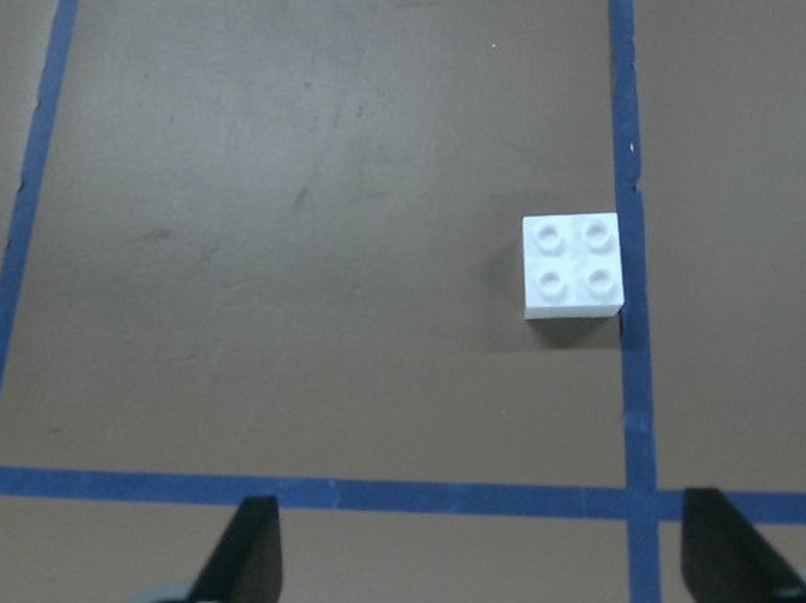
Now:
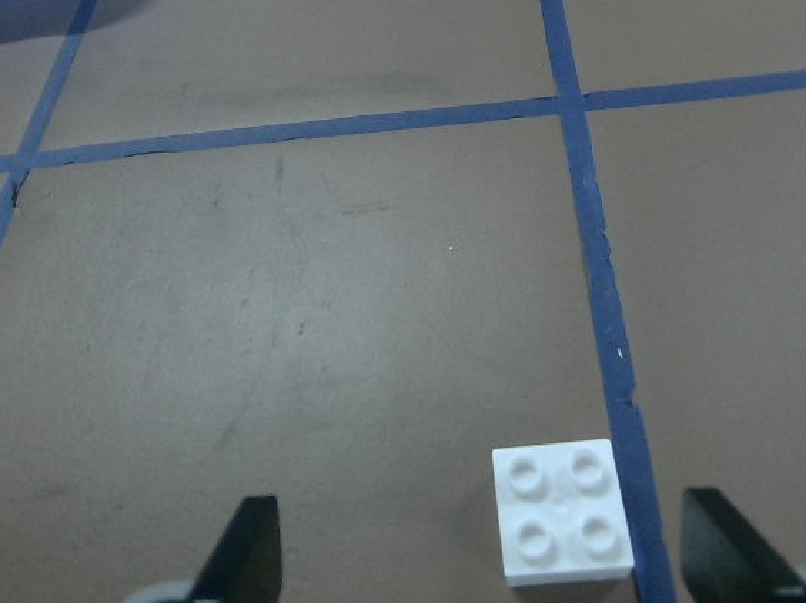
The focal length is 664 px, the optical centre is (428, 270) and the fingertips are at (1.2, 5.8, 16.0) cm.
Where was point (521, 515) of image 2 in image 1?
[543, 265]
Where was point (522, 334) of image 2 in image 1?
[551, 126]
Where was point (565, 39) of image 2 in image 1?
out of view
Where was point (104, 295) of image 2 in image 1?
[181, 71]
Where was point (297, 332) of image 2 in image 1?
[356, 114]
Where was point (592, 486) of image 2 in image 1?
[599, 247]
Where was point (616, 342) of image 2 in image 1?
[630, 138]
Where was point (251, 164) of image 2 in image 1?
out of view
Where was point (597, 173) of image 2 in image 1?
out of view
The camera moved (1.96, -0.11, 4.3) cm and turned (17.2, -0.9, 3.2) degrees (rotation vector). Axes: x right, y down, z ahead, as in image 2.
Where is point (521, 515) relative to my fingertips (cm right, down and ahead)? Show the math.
Same point in image 1: (543, 265)
Lens distortion: small
Without the rotation = (543, 265) rotated by (-17.2, 0.9, -3.2) degrees = (564, 463)
Shift in y = 463 − 515 = -52 px
Pixels from centre = 463 − 270 = 193 px
Depth = (focal length × move down − pixels from centre × move ahead) / shift = (664 × (-0.11) − 193 × 4.3) / (-52) = (-73.04 − 829.9) / (-52) = -902.94 / (-52) = 17.4 cm
Right of the camera = (x − centre x) × depth / focal length = (521 − 428) × 17.4 / 664 = 2.4 cm
Down from the camera = (y − centre y) × depth / focal length = (515 − 270) × 17.4 / 664 = 6.4 cm
Offset = (right, down, depth) − fingertips = (2.4, 6.4, 17.4) − (1.2, 5.8, 16.0) = (1.2, 0.6, 1.4) cm
Between the fingers? maybe
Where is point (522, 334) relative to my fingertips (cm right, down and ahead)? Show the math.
Same point in image 1: (551, 126)
Lens distortion: small
Without the rotation = (551, 126) rotated by (-17.2, 0.9, -3.2) degrees = (557, 321)
Shift in x = 557 − 522 = 35 px
Pixels from centre = 557 − 428 = 129 px
Depth = (focal length × move right − pixels from centre × move ahead) / shift = (664 × 1.96 − 129 × 4.3) / 35 = (1301.44 − 554.7) / 35 = 746.74 / 35 = 21.3 cm
Right of the camera = (x − centre x) × depth / focal length = (522 − 428) × 21.3 / 664 = 3.0 cm
Down from the camera = (y − centre y) × depth / focal length = (334 − 270) × 21.3 / 664 = 2.1 cm
Offset = (right, down, depth) − fingertips = (3.0, 2.1, 21.3) − (1.2, 5.8, 16.0) = (1.8, -3.7, 5.3) cm
Between the fingers? no
